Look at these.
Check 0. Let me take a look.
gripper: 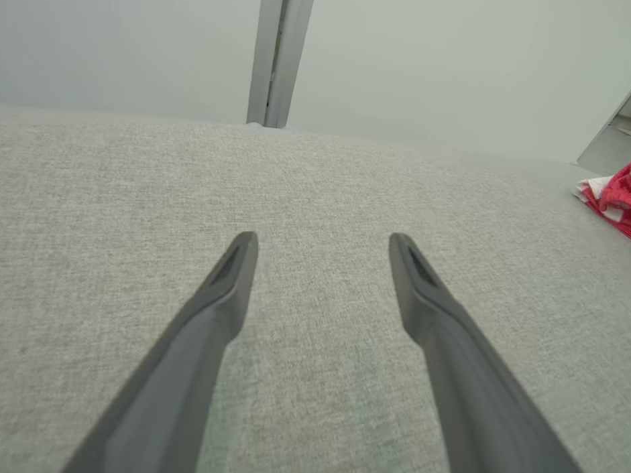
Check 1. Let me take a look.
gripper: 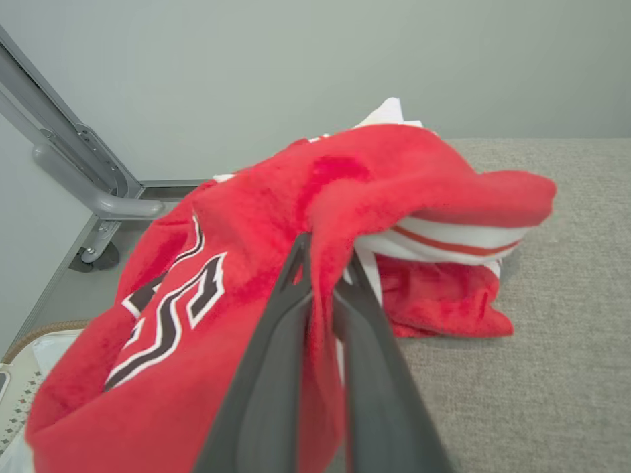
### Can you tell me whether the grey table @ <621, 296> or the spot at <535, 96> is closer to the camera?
The grey table @ <621, 296>.

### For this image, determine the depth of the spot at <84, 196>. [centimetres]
62.4 cm.

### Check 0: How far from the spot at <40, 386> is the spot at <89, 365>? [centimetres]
1.4 cm.

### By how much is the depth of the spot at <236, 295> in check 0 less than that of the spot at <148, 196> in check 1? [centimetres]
65.4 cm.

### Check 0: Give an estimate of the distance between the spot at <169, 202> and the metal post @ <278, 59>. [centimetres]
45.5 cm.

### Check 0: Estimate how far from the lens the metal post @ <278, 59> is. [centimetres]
53.4 cm.

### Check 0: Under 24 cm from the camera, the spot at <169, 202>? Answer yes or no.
Yes.

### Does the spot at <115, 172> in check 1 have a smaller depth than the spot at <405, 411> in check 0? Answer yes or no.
No.

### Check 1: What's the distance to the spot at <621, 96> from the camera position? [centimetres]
40.1 cm.

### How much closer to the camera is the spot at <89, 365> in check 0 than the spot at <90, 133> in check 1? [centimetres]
49.6 cm.

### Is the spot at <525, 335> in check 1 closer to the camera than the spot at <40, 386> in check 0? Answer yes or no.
No.

